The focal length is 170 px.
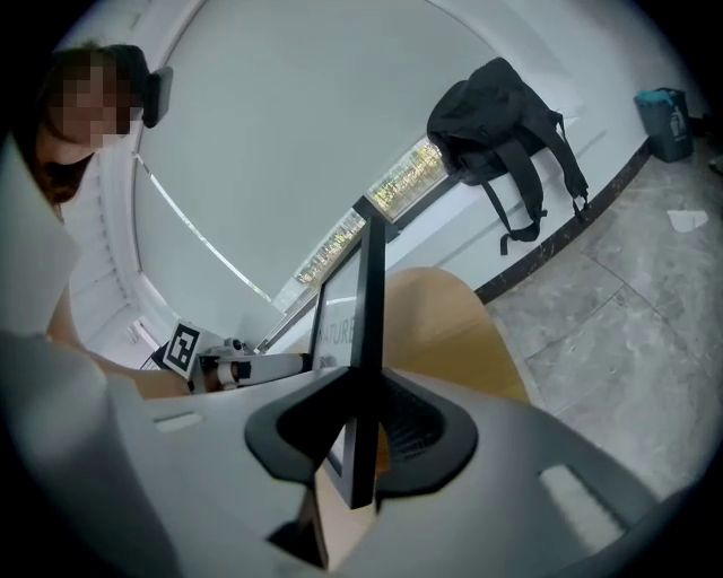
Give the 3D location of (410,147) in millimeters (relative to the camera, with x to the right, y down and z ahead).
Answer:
(173, -513, 517)

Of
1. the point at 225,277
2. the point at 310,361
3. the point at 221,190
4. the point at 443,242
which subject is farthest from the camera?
the point at 225,277

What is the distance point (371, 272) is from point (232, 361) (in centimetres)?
17.5

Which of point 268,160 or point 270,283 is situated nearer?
point 268,160

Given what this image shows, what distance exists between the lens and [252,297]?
3.525 feet

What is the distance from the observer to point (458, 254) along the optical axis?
50.6 cm

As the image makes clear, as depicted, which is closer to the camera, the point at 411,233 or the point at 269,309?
the point at 411,233

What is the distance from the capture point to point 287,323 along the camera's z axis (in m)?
1.250

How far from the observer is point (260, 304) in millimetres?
1104

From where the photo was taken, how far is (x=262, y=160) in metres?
0.606

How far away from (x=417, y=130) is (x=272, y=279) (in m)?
1.025

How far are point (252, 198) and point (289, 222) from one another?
24.0 cm

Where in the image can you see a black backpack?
[497, 114]

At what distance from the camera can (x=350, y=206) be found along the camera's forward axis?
2.255 feet

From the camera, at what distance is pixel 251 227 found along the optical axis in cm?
78.8

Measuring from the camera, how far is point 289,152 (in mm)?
585

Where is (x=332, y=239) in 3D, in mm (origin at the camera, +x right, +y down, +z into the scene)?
(-161, -240, 859)

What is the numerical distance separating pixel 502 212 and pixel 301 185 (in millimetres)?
764
